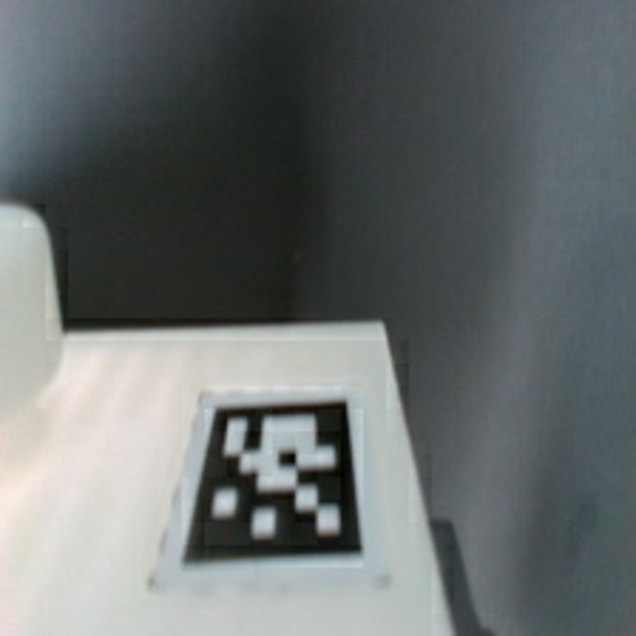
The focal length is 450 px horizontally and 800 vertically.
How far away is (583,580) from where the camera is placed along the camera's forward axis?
0.426 ft

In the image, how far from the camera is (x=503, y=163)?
102mm

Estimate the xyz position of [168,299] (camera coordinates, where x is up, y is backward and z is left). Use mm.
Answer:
(2, -107, 36)

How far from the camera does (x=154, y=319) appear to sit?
108 mm

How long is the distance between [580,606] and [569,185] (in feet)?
0.24

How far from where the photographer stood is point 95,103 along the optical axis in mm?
96

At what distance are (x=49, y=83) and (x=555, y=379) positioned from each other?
12.4cm

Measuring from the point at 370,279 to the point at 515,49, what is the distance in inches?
1.65

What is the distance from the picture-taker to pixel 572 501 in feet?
0.41

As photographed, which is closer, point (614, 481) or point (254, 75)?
point (254, 75)

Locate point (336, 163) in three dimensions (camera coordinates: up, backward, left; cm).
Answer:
(1.9, -10.1, -0.3)

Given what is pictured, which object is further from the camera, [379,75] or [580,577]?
[580,577]

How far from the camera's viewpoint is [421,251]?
0.348 ft

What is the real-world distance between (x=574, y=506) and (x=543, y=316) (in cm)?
3.6

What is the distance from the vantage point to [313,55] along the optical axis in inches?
3.76

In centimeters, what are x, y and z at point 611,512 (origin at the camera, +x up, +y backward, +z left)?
(-3.1, -12.5, -8.0)

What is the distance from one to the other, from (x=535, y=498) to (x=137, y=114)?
114mm

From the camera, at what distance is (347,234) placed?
4.12 inches

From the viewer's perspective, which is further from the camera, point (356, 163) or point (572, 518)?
point (572, 518)

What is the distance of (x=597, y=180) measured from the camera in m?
0.10
